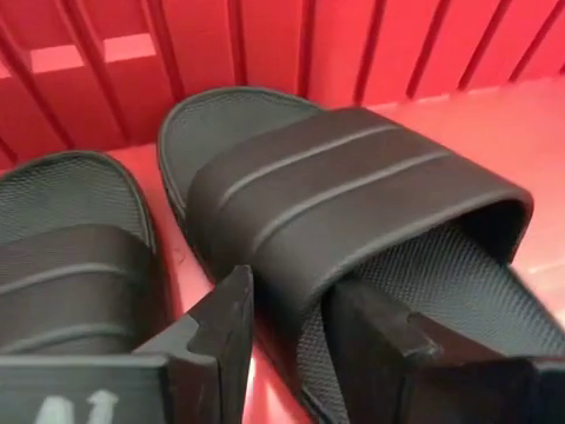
Give me the range from the camera to the point at (44,273). Use metres. 0.113m
Tell me the distance between the camera and the point at (285,64). Use metres. 0.184m
Tell me the distance between the camera and the point at (497,196). Use metres. 0.111m
how far the point at (285,64) from the point at (110,117)
Use metres. 0.090m
What is the depth value of the point at (110,117) (metres)? 0.184m
Is the point at (463,20) nearer the camera than the point at (13,77) is? no
Can you tell how far the point at (351,48) is from the camera (metres)? 0.187m
